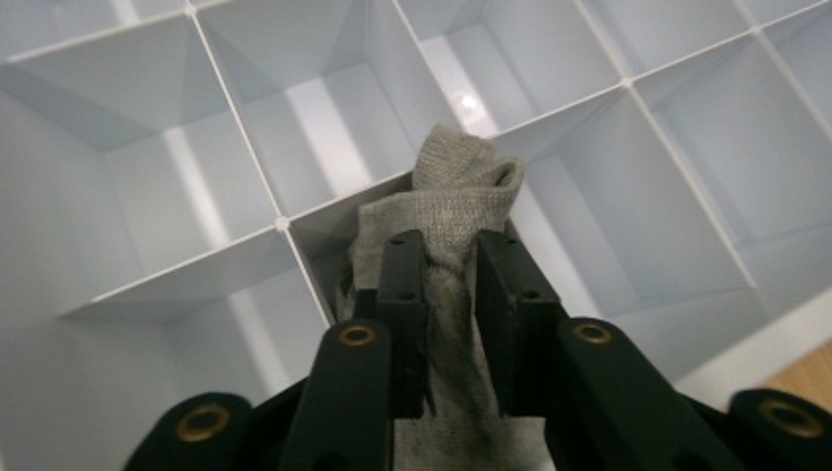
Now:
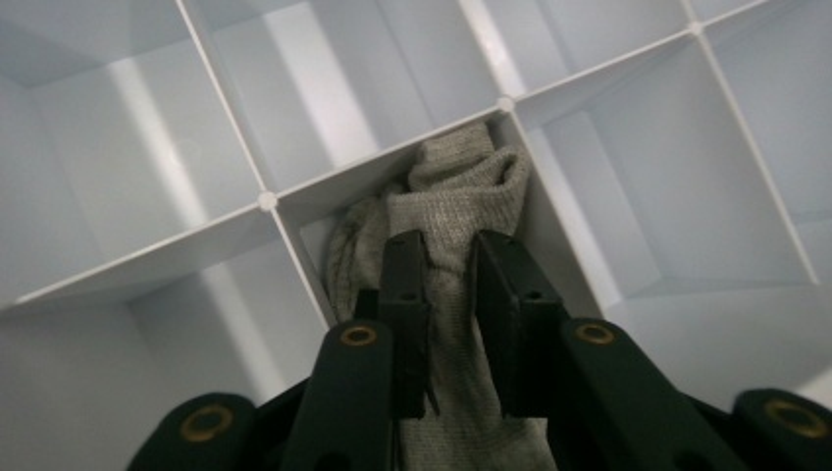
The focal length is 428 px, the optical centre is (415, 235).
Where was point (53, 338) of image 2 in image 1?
[111, 340]
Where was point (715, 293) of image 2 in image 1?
[677, 305]
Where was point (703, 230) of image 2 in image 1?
[662, 250]
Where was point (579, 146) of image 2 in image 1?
[554, 185]
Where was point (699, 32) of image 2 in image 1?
[629, 85]
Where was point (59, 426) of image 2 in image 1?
[114, 407]
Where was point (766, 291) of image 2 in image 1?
[716, 298]
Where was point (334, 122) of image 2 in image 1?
[341, 171]
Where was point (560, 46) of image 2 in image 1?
[531, 103]
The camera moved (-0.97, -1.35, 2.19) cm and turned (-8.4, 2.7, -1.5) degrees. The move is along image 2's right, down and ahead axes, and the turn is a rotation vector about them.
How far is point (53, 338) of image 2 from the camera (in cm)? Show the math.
Same point in image 1: (111, 340)
Lens distortion: small
Without the rotation = (111, 340) rotated by (8.4, -2.7, 1.5) degrees = (85, 270)
Disparity in y = 270 − 338 = -68 px
Pixels from centre = 270 − 235 = 35 px
Depth = (focal length × move down − pixels from centre × move ahead) ÷ disparity = (428 × (-1.35) − 35 × 2.19) ÷ (-68) = (-577.8 − 76.65) ÷ (-68) = -654.45 ÷ (-68) = 9.6 cm
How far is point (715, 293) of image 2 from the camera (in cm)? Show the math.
Same point in image 1: (677, 305)
Lens distortion: small
Without the rotation = (677, 305) rotated by (8.4, -2.7, 1.5) degrees = (646, 247)
Disparity in x = 646 − 715 = -69 px
Pixels from centre = 646 − 415 = 231 px
Depth = (focal length × move right − pixels from centre × move ahead) ÷ disparity = (428 × (-0.97) − 231 × 2.19) ÷ (-69) = (-415.16 − 505.89) ÷ (-69) = -921.05 ÷ (-69) = 13.3 cm
